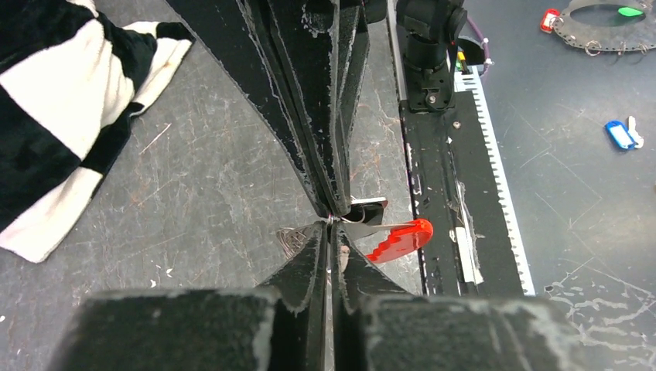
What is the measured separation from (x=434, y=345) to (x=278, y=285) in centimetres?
5.6

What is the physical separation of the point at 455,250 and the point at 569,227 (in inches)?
5.88

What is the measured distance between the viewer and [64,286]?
0.447 m

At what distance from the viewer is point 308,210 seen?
1.520ft

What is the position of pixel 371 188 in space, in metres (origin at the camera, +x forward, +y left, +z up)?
(0.469, -0.054, -0.003)

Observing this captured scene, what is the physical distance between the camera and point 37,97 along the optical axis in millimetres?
430

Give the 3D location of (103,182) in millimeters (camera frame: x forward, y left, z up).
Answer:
(508, 352, 6)

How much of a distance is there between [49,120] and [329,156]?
0.506 m

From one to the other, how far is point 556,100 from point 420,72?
0.679ft

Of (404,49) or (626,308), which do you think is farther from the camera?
(404,49)

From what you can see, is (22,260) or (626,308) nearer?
(626,308)

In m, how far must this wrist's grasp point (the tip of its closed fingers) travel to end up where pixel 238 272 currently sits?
0.326

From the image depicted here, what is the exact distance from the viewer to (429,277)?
16.32 inches

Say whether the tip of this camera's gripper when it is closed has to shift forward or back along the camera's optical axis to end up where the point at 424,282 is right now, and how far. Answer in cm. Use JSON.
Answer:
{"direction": "forward", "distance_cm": 26.4}

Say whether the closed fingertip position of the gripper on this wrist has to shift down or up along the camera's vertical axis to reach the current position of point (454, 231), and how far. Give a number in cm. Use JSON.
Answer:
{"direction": "down", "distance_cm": 4.0}

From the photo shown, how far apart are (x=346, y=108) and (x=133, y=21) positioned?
71.4 cm

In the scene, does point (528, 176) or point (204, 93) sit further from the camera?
point (204, 93)

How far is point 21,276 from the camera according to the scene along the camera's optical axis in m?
0.458

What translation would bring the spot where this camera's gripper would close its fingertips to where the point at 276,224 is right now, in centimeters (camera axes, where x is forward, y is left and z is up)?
(31.0, 7.6, -3.3)

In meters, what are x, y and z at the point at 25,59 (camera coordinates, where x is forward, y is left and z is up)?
(0.419, 0.389, 0.161)

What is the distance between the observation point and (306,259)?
101 mm

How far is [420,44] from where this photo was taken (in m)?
0.486

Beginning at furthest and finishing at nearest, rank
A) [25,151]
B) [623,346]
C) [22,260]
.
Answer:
[22,260]
[25,151]
[623,346]

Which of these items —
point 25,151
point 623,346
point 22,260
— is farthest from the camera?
point 22,260

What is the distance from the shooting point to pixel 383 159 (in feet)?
1.592

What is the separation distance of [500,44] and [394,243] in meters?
0.512

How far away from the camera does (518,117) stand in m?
0.493
